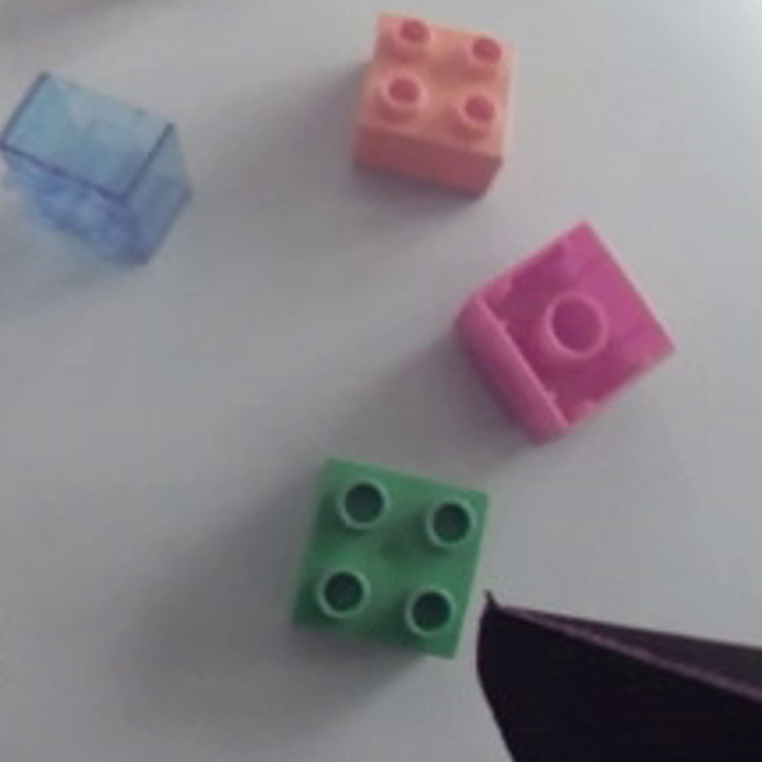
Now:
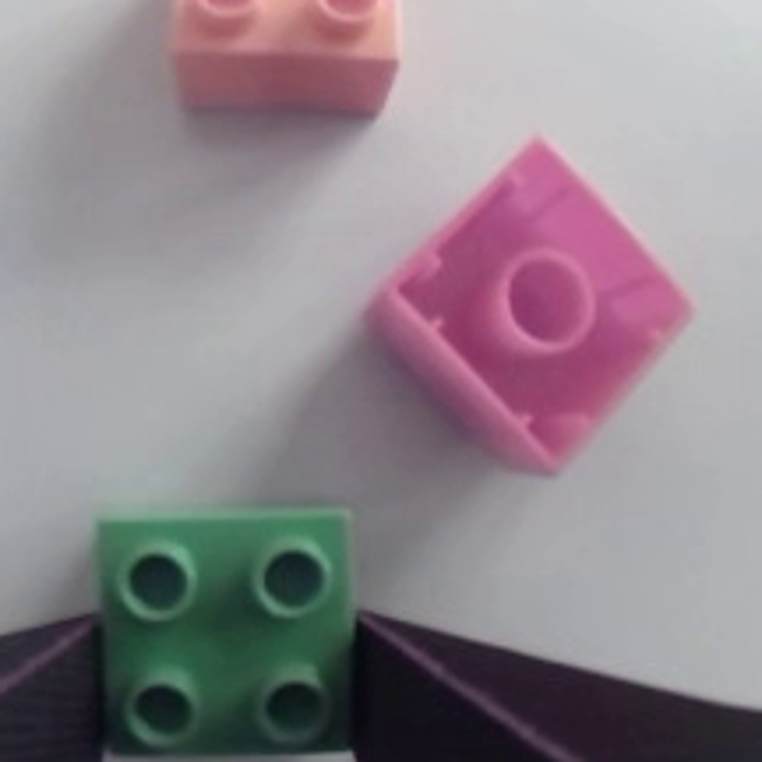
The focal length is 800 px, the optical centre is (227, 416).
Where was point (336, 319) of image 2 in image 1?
[431, 323]
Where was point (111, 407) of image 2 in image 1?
[270, 354]
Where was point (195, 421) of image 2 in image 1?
[327, 375]
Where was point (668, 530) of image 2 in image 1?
[646, 519]
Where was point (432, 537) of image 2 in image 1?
[476, 486]
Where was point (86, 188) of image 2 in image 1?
[277, 206]
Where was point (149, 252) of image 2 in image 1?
[314, 257]
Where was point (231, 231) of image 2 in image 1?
[371, 253]
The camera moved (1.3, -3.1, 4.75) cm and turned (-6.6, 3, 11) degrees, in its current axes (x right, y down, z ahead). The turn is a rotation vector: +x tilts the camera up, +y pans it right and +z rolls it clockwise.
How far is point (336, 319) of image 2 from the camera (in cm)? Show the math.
Same point in image 1: (431, 323)
Lens distortion: small
Without the rotation = (431, 323) rotated by (6.6, -3, -11) degrees = (361, 196)
Parallax in y = 196 − 319 = -123 px
Pixels from centre = 196 − 416 = -220 px
Depth = (focal length × move down − pixels from centre × move ahead) ÷ parallax = (800 × (-3.1) − (-220) × 4.75) ÷ (-123) = (-2480 − (-1045)) ÷ (-123) = -1435 ÷ (-123) = 11.7 cm
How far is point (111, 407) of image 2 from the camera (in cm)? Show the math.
Same point in image 1: (270, 354)
Lens distortion: small
Without the rotation = (270, 354) rotated by (6.6, -3, -11) degrees = (207, 258)
Parallax in y = 258 − 407 = -149 px
Pixels from centre = 258 − 416 = -158 px
Depth = (focal length × move down − pixels from centre × move ahead) ÷ parallax = (800 × (-3.1) − (-158) × 4.75) ÷ (-149) = (-2480 − (-750.5)) ÷ (-149) = -1729.5 ÷ (-149) = 11.6 cm
